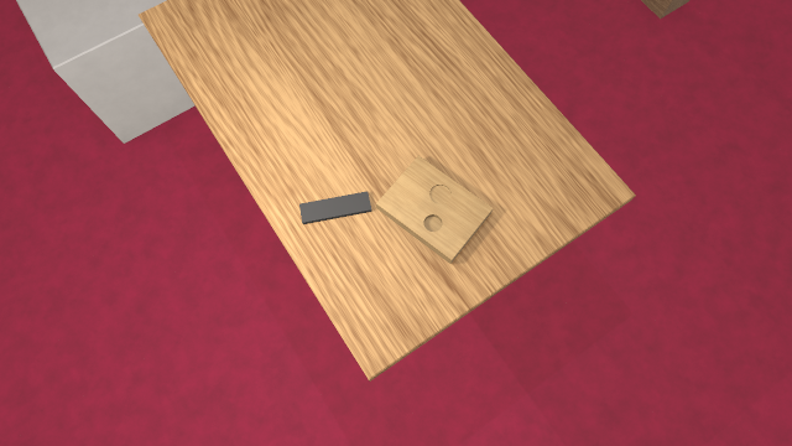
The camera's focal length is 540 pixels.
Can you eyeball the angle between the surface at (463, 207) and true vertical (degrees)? 90
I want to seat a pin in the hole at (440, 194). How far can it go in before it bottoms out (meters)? 0.004
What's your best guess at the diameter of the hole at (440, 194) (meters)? 0.036
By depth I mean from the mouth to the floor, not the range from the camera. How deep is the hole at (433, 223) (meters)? 0.010
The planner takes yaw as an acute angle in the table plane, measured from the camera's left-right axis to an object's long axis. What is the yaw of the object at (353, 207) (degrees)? 12
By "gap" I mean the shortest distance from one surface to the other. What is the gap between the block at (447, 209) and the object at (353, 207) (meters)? 0.009
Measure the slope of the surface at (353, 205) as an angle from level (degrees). 1
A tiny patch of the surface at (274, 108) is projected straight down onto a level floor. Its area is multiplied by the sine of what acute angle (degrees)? 90
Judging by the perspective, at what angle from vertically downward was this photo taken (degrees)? 21
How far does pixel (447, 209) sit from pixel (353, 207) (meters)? 0.158
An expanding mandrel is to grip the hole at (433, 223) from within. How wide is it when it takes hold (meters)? 0.031
